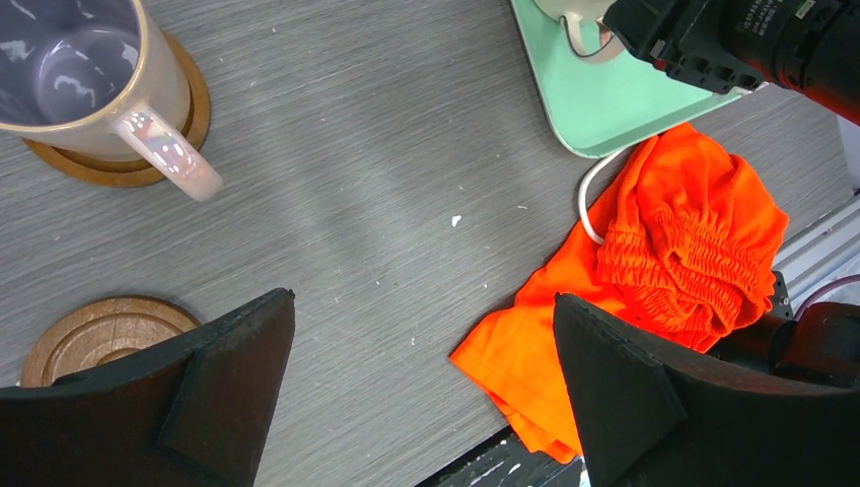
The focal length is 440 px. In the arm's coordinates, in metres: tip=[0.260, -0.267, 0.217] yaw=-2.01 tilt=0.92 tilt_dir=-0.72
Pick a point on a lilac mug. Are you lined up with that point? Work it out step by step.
Lilac mug: at (66, 60)
Where the gripper would land if lowered vertically: (335, 268)
Gap right in the picture ≈ -0.169 m
Gap up in the picture ≈ 0.134 m
Picture right, in the arm's axes = (cos(yaw), sin(yaw)) = (cos(-2.01), sin(-2.01)) = (-0.425, -0.905)
Picture up, in the arm's axes = (-sin(yaw), cos(yaw)) = (0.905, -0.425)
Move = gap right × picture right + gap up × picture up = -0.169 × (-0.425, -0.905) + 0.134 × (0.905, -0.425) = (0.193, 0.096) m
New position = tip + move = (0.260, -0.267) + (0.193, 0.096) = (0.453, -0.171) m
Length of the move = √(0.193² + 0.096²) = 0.216 m
Lined up (within 0.02 m)? 0.216 ≥ 0.02, so no
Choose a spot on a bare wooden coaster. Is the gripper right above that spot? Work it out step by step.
Bare wooden coaster: at (101, 331)
Where the gripper would land if lowered vertically: (335, 268)
Gap right in the picture ≈ -0.150 m
Gap up in the picture ≈ -0.037 m
Picture right, in the arm's axes = (cos(yaw), sin(yaw)) = (cos(-2.01), sin(-2.01)) = (-0.425, -0.905)
Picture up, in the arm's axes = (-sin(yaw), cos(yaw)) = (0.905, -0.425)
Move = gap right × picture right + gap up × picture up = -0.150 × (-0.425, -0.905) + (-0.037) × (0.905, -0.425) = (0.030, 0.151) m
New position = tip + move = (0.260, -0.267) + (0.030, 0.151) = (0.290, -0.116) m
Length of the move = √(0.030² + 0.151²) = 0.154 m
Lined up (within 0.02 m)? 0.154 ≥ 0.02, so no
